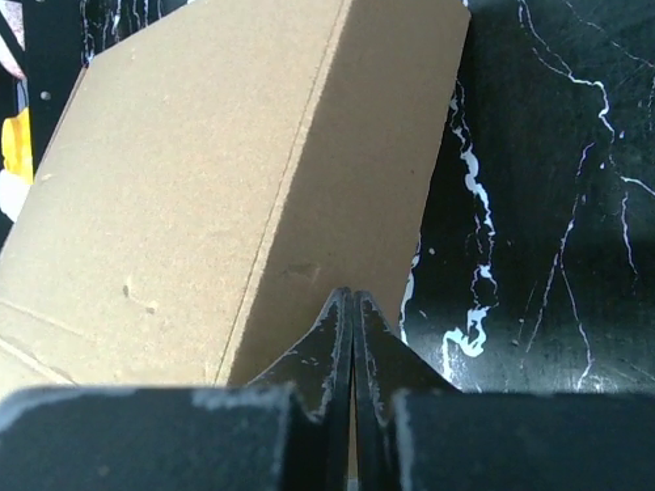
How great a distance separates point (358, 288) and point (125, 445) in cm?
13.1

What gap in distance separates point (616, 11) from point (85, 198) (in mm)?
237

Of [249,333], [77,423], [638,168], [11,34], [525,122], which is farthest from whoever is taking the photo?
[11,34]

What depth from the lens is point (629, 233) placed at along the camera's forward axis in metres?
0.16

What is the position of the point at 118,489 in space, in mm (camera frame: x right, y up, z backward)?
(-12, -14, -31)

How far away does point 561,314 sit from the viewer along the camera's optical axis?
18.3 cm

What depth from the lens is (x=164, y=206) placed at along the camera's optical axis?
0.19 m

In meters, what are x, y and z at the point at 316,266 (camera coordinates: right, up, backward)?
(-0.003, -0.006, -0.149)

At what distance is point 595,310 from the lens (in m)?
0.17

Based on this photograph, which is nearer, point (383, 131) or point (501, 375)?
point (383, 131)

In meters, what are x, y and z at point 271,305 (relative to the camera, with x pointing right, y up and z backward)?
(-0.015, -0.016, -0.139)

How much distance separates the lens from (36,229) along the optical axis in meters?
0.29

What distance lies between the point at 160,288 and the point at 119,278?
32 mm

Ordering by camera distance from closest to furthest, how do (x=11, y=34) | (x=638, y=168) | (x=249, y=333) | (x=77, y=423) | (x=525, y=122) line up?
1. (x=77, y=423)
2. (x=249, y=333)
3. (x=638, y=168)
4. (x=525, y=122)
5. (x=11, y=34)

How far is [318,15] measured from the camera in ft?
0.54

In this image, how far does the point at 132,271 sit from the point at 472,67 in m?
0.15

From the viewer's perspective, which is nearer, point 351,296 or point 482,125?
point 351,296

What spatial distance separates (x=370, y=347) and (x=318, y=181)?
66mm

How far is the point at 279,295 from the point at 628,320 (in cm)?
11.6

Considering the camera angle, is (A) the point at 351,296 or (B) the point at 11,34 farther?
(B) the point at 11,34

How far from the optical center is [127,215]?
0.688ft

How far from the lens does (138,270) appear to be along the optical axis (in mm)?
184

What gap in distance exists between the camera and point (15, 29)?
494mm
